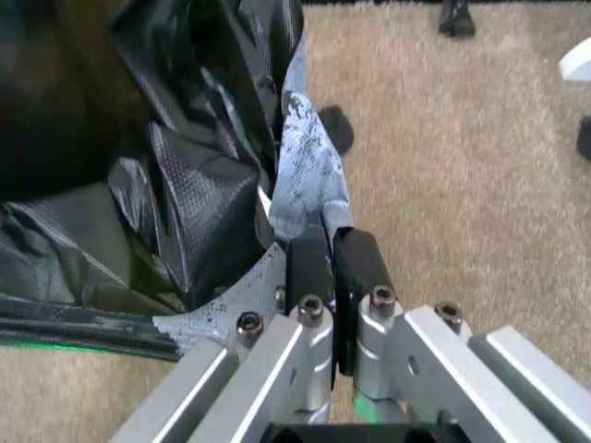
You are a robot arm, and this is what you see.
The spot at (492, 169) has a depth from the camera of 0.386 m.
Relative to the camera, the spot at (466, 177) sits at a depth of 0.385 m.
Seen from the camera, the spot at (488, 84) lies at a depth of 0.426 m.
